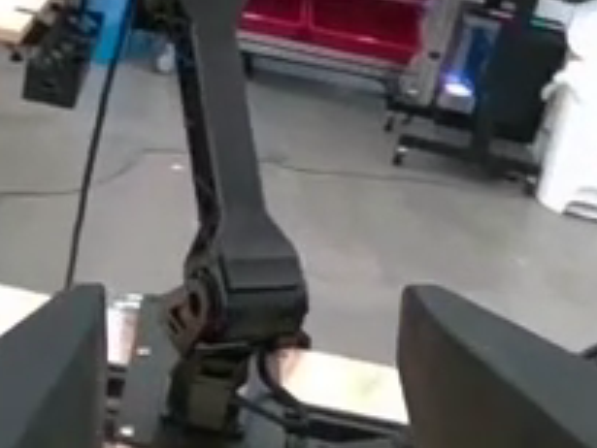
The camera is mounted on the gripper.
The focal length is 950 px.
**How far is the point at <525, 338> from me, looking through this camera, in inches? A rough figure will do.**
It's roughly 4 in from the lens.

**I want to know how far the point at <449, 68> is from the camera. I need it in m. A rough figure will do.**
Roughly 4.45 m.

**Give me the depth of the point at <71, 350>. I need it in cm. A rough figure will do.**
Maybe 9 cm.

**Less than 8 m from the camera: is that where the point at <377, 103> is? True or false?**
true

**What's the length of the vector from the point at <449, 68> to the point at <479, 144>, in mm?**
It comes to 424 mm.

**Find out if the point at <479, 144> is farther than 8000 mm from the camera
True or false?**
false

